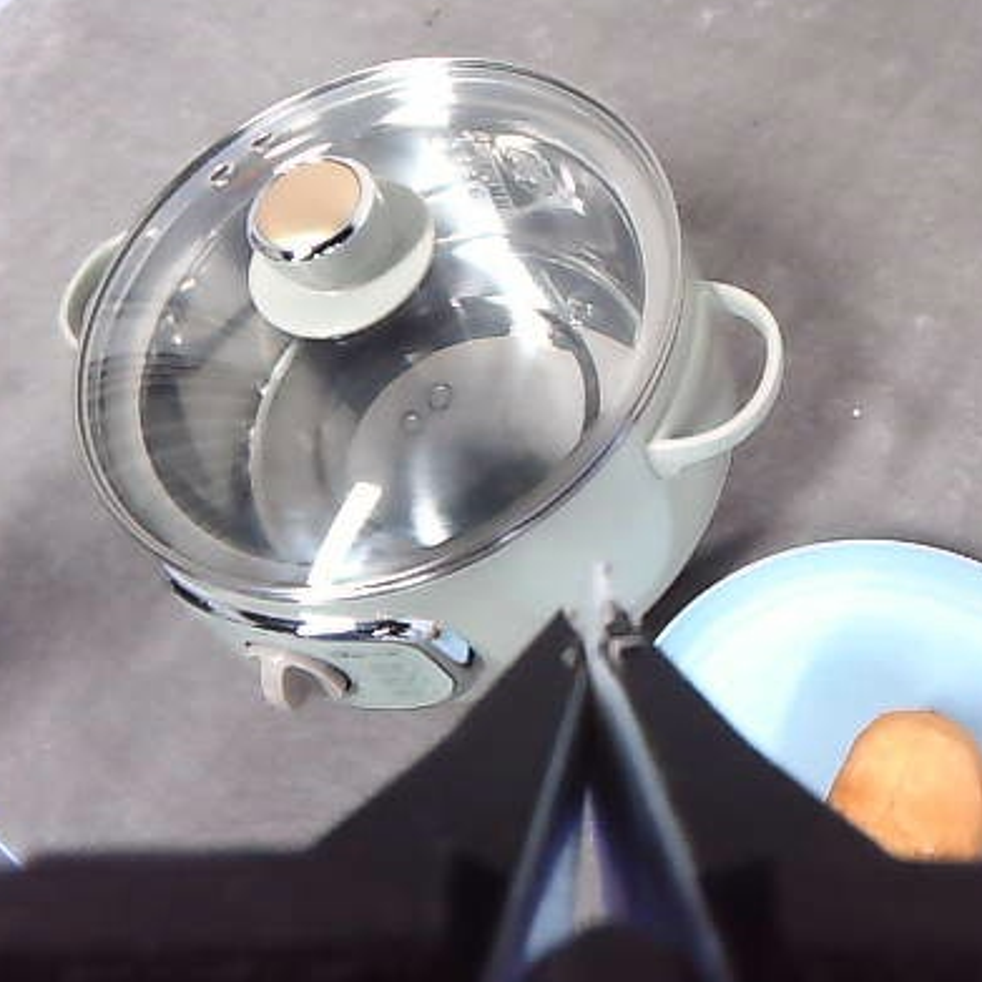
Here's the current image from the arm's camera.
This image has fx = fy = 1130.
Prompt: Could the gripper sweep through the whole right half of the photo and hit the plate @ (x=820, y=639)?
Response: yes

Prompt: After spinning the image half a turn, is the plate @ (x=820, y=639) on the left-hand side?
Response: yes

